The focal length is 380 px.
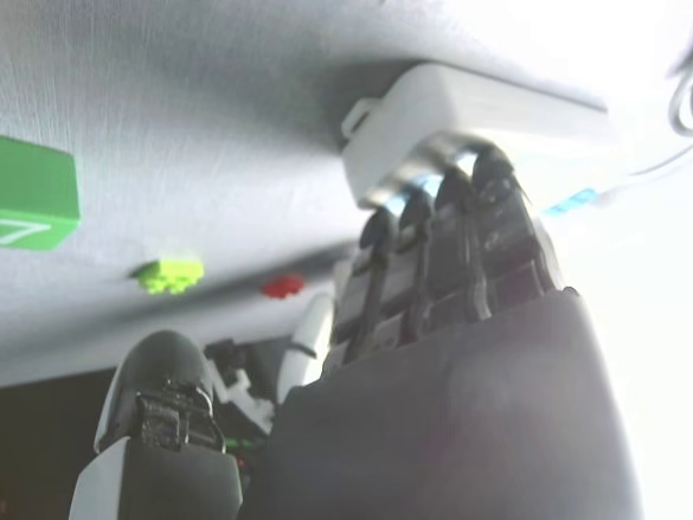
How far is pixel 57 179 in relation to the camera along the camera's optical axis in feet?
0.52

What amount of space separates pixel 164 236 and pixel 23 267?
0.296 feet

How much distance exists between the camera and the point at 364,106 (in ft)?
0.59

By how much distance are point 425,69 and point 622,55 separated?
11.9 centimetres

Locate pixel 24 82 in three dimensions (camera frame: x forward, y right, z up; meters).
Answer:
(0.130, -0.105, 0.058)

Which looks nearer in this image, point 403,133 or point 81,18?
point 81,18

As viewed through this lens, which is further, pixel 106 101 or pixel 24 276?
pixel 24 276

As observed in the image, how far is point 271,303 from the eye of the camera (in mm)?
566

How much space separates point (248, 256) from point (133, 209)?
0.432 ft

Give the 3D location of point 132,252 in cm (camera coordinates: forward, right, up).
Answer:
(27.9, -15.1, 0.5)

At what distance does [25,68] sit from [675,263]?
0.71 meters

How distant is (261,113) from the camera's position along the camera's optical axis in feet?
0.57

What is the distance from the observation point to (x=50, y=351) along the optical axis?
48.2cm

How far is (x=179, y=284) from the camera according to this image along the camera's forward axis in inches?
12.87

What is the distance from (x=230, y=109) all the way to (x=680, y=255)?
636 millimetres

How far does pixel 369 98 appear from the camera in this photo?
0.598 ft

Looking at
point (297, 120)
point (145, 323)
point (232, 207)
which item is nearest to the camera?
point (297, 120)

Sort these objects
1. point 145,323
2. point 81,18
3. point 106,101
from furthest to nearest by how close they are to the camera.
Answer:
point 145,323 > point 106,101 > point 81,18

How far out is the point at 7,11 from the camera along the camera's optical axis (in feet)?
0.35

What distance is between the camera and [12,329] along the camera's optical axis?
0.37 meters

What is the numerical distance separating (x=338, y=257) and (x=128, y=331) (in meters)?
0.28

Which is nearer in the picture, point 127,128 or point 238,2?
point 238,2

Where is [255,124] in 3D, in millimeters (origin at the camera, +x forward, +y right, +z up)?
(181, -42, 62)
